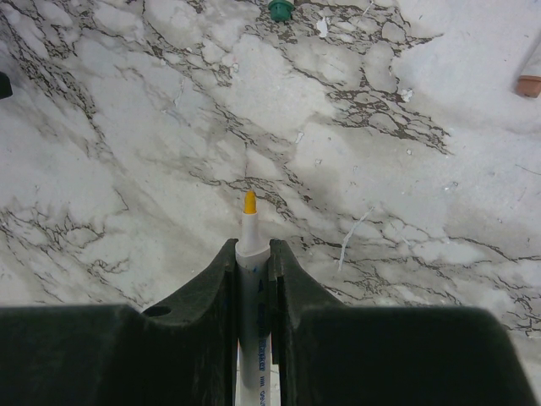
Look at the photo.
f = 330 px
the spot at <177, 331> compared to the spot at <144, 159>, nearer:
The spot at <177, 331>.
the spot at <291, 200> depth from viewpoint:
19.4 centimeters.
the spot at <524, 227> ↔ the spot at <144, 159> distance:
21.9 centimeters.
